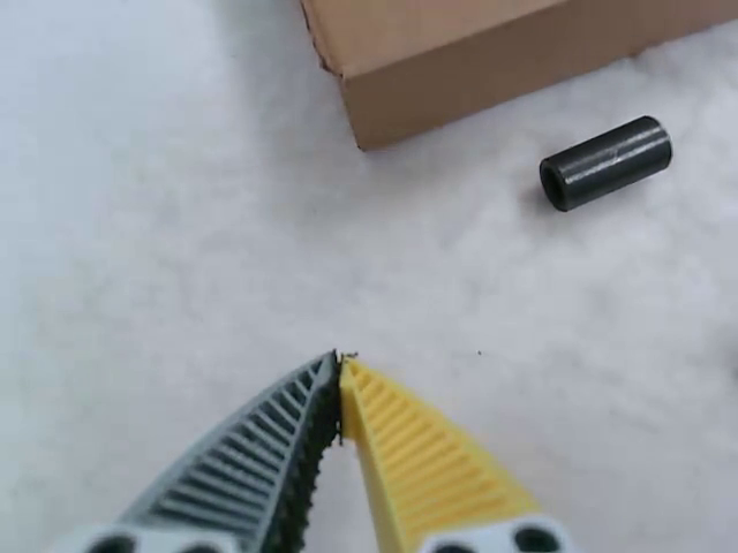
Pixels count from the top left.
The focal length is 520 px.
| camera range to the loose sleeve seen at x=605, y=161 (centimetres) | 15.6 |
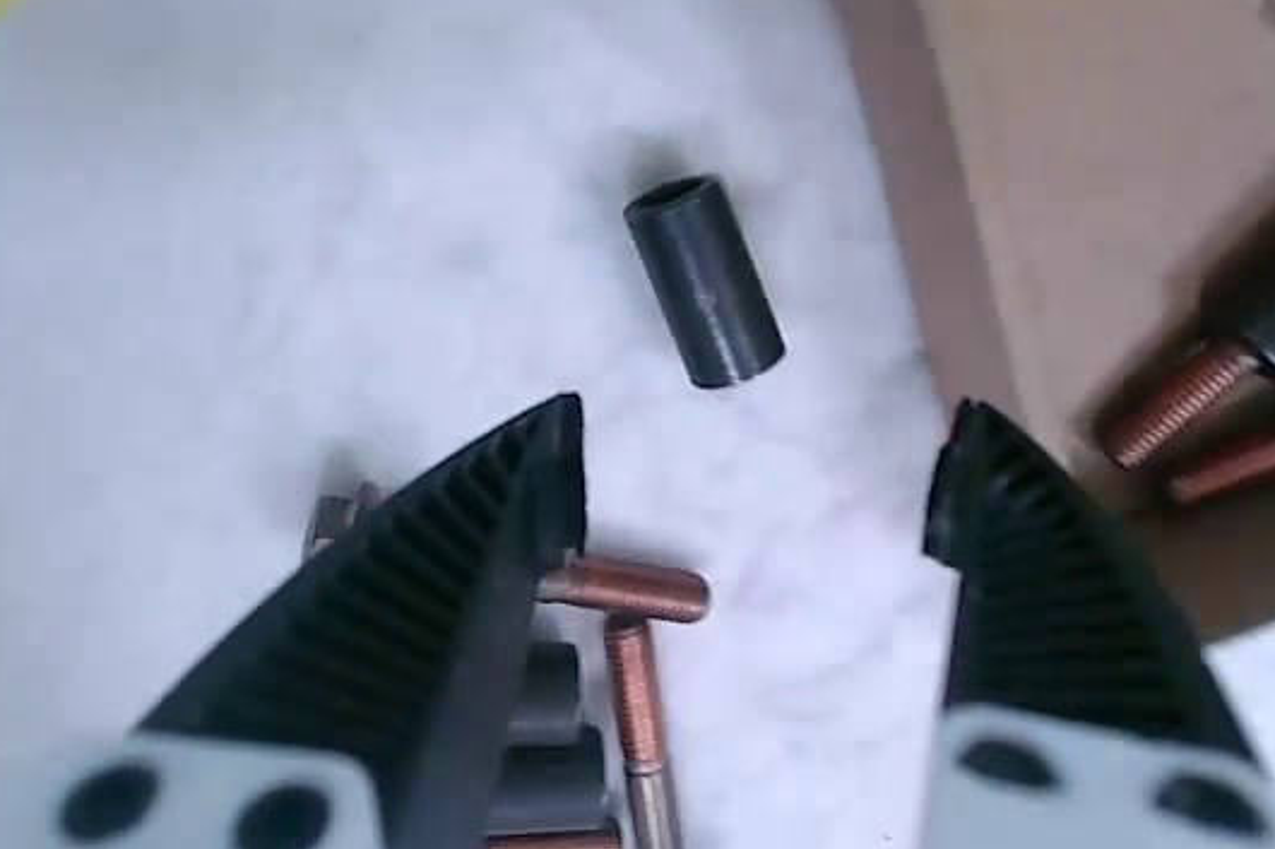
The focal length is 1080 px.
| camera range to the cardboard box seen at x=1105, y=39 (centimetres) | 19.8 |
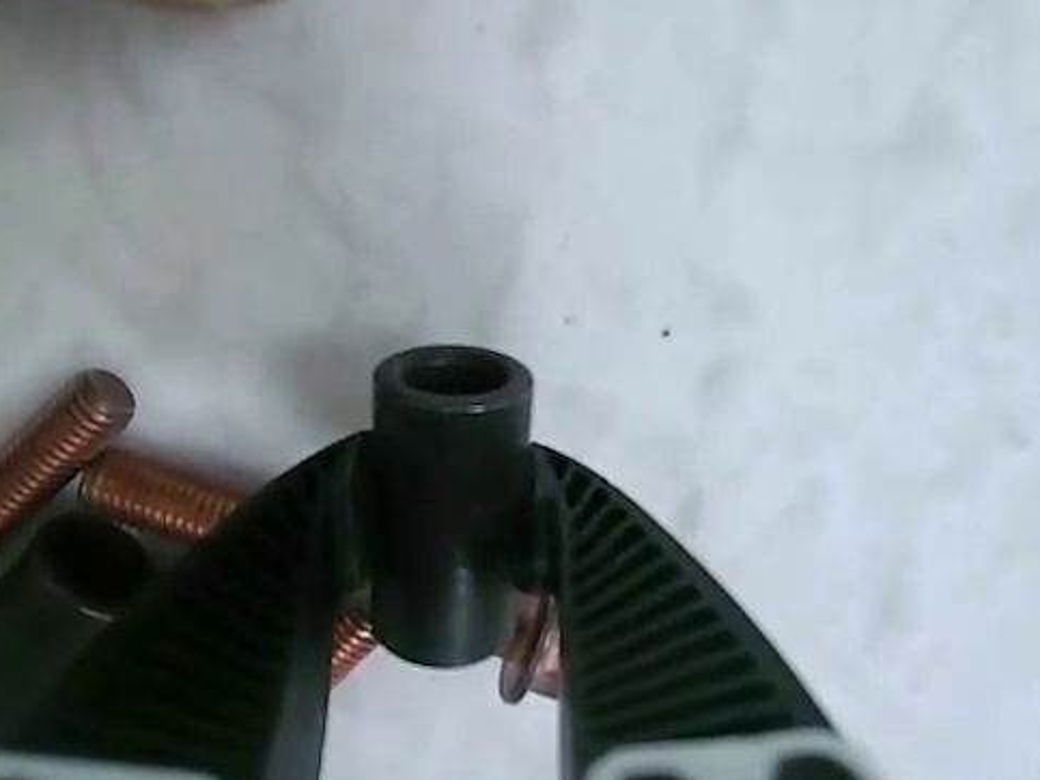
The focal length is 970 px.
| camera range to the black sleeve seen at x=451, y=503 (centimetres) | 11.4 |
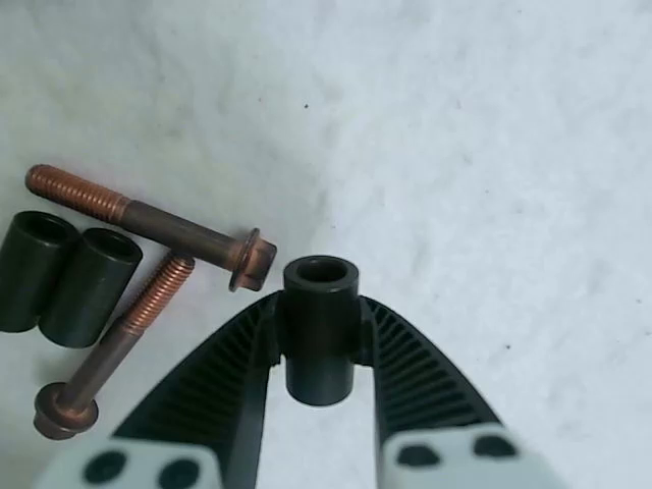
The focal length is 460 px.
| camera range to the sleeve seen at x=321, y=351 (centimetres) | 11.8 |
